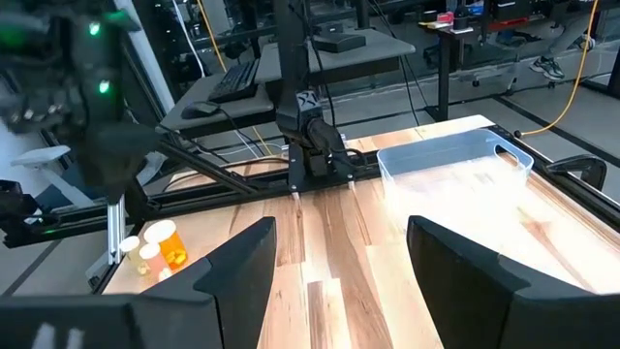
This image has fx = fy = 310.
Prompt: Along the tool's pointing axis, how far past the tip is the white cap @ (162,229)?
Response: around 31.7 centimeters

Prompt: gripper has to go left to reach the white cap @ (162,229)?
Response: yep

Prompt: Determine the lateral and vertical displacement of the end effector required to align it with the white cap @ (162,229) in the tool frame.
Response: 24.4 centimeters left, 18.9 centimeters down

